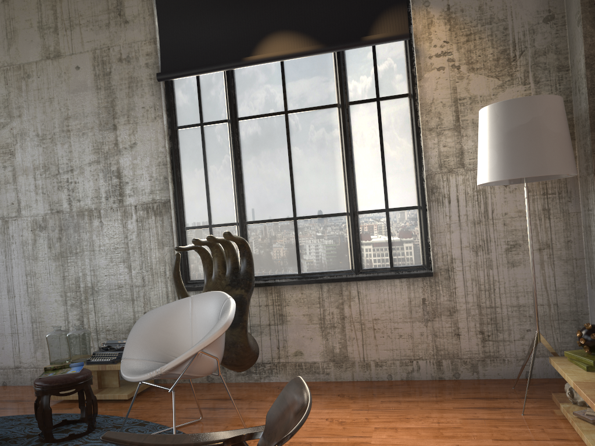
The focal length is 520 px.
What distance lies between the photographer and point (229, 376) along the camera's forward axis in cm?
512

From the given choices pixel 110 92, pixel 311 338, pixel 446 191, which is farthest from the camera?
pixel 110 92

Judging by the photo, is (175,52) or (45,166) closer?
(175,52)

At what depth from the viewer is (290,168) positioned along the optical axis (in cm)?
501

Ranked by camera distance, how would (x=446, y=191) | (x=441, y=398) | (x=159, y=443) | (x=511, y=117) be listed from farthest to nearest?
(x=446, y=191) > (x=441, y=398) > (x=511, y=117) > (x=159, y=443)

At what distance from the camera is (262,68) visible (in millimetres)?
5060

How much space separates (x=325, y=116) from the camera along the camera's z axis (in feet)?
16.2

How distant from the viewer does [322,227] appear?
16.3 feet

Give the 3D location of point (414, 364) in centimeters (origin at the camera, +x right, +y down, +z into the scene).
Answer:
(106, 114, 469)

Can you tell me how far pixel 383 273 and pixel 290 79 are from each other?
2.07m

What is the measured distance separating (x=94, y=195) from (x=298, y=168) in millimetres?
2204

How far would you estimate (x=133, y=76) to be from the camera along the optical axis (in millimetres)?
5278

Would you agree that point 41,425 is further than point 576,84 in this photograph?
No

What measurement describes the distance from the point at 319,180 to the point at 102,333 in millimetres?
2801

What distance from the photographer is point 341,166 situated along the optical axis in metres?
4.90

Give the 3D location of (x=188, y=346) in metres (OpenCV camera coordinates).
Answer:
(-0.83, 0.81, 3.93)

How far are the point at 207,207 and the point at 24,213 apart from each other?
6.95 feet

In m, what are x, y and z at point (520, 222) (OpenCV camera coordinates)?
(1.92, -0.15, 4.44)

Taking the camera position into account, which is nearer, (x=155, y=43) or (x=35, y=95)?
(x=155, y=43)

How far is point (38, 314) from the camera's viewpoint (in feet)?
18.5

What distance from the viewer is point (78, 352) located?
4887 millimetres

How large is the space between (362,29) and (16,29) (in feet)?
12.4

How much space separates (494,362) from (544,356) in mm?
416
